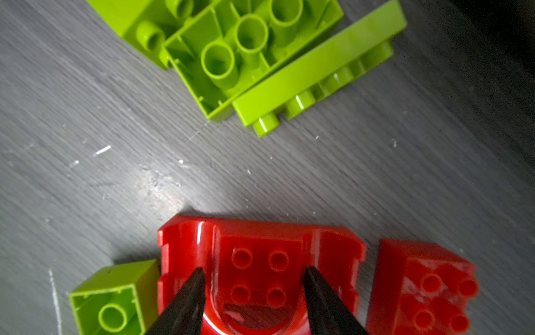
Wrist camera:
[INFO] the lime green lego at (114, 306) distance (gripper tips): 0.07m.
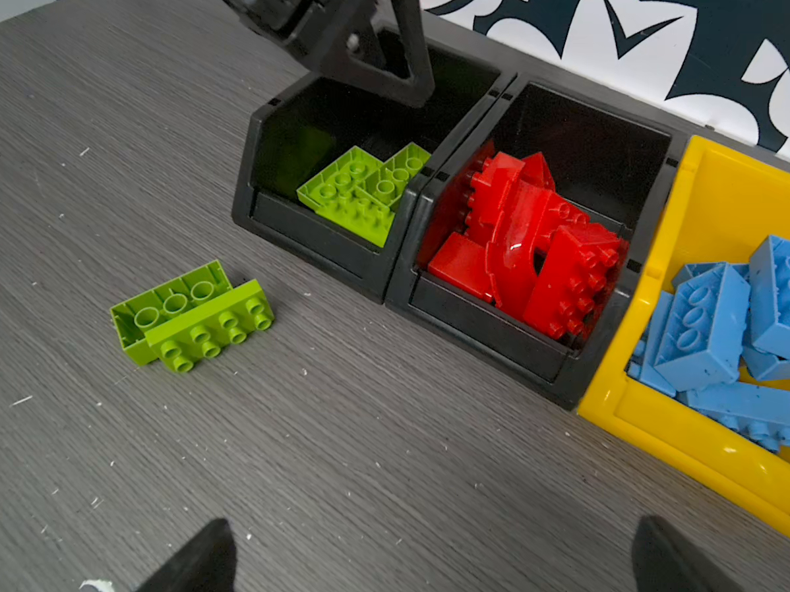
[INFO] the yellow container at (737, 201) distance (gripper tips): 0.28m.
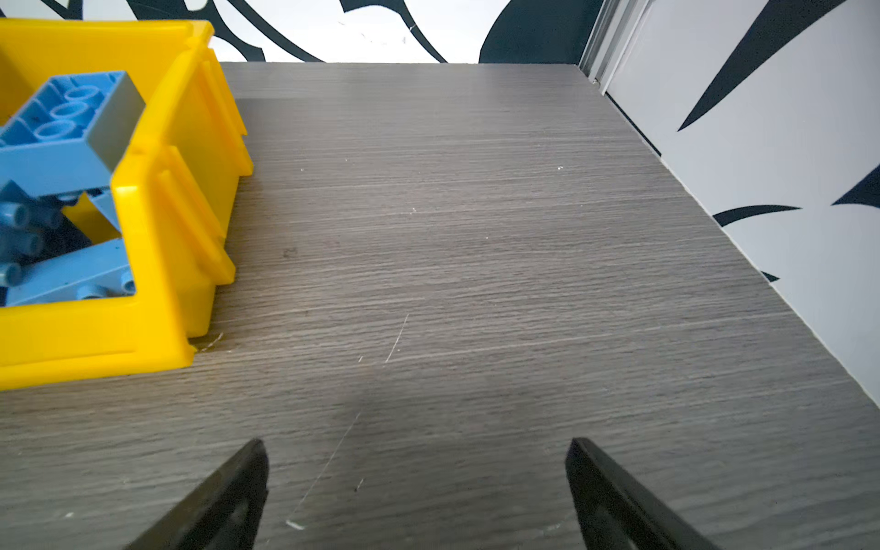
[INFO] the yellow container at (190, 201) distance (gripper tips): 0.14m.
